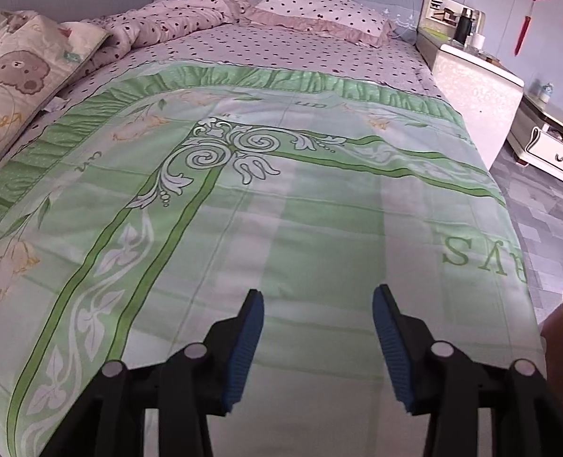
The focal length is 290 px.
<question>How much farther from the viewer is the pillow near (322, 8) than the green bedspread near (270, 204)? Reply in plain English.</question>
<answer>Close to 89.1cm.</answer>
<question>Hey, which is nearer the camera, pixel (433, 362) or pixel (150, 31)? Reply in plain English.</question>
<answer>Pixel (433, 362) is closer to the camera.</answer>
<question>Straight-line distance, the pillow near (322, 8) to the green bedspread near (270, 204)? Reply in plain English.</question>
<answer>It's about 148.6cm.</answer>
